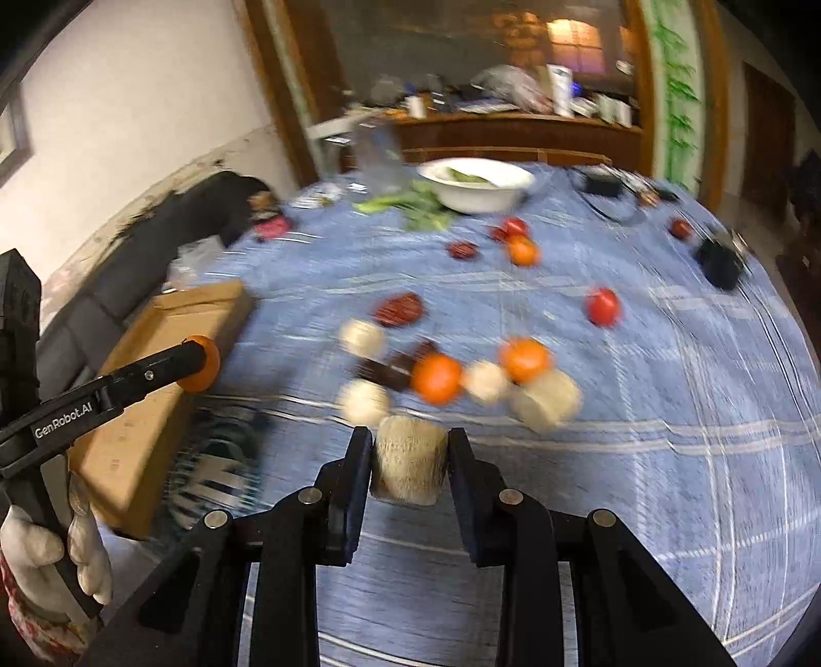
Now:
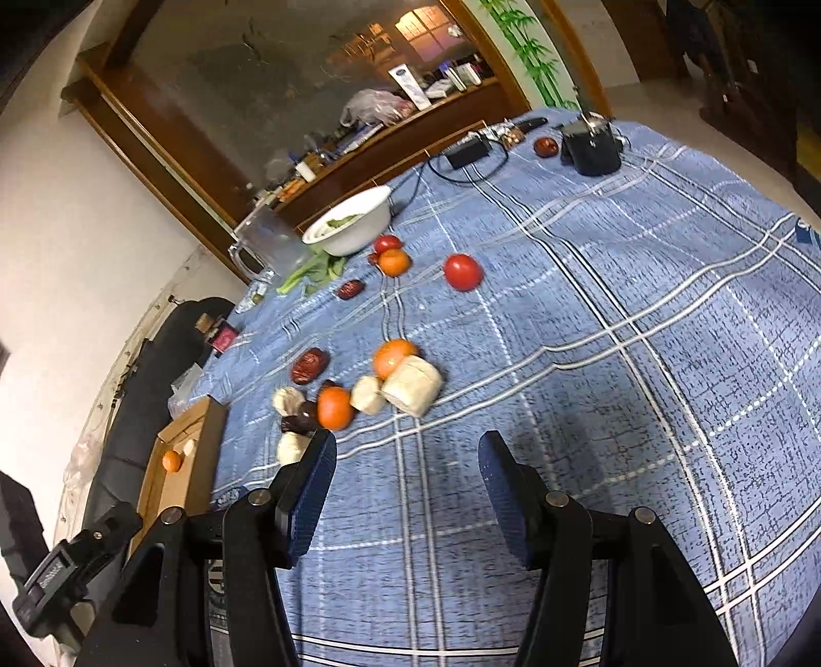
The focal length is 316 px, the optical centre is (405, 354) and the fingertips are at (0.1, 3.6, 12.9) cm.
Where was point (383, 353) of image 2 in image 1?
[521, 349]
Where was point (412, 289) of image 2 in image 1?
[537, 289]
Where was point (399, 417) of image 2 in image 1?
[514, 424]
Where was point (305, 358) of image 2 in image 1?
[402, 301]
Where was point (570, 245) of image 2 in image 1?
[694, 339]
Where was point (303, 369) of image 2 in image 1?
[396, 312]
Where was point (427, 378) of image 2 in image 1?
[572, 401]
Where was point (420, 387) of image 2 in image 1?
[561, 407]
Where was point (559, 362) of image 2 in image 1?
[671, 441]
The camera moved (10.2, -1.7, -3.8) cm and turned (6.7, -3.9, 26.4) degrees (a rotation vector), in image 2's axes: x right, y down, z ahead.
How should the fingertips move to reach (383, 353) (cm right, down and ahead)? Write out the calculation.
Same point in image 1: (521, 349)
Lens distortion: small
Without the rotation = (521, 349) rotated by (-6.7, 3.9, -26.4) degrees = (538, 328)
Parallax in x = 538 - 383 = 155 px
Pixels from centre = 538 - 405 = 133 px
Depth = (focal length * move right - pixels from centre * move ahead) / parallax = (316 * 10.2 - 133 * (-3.8)) / 155 = (3223.2 - (-505.4)) / 155 = 3728.6 / 155 = 24.1 cm
Right of the camera = (x - centre x) * depth / focal length = (383 - 405) * 24.1 / 316 = -1.7 cm
Down from the camera = (y - centre y) * depth / focal length = (353 - 354) * 24.1 / 316 = -0.1 cm
Offset = (right, down, depth) - fingertips = (-1.7, -0.1, 24.1) - (0.1, 3.6, 12.9) = (-1.8, -3.7, 11.2) cm
Between the fingers? no
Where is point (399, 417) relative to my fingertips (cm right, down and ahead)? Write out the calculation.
Same point in image 1: (514, 424)
Lens distortion: small
Without the rotation = (514, 424) rotated by (-6.7, 3.9, -26.4) degrees = (571, 401)
Parallax in x = 571 - 399 = 172 px
Pixels from centre = 571 - 405 = 166 px
Depth = (focal length * move right - pixels from centre * move ahead) / parallax = (316 * 10.2 - 166 * (-3.8)) / 172 = (3223.2 - (-630.8)) / 172 = 3854 / 172 = 22.4 cm
Right of the camera = (x - centre x) * depth / focal length = (399 - 405) * 22.4 / 316 = -0.4 cm
Down from the camera = (y - centre y) * depth / focal length = (417 - 354) * 22.4 / 316 = 4.5 cm
Offset = (right, down, depth) - fingertips = (-0.4, 4.5, 22.4) - (0.1, 3.6, 12.9) = (-0.5, 0.9, 9.5) cm
Between the fingers? no
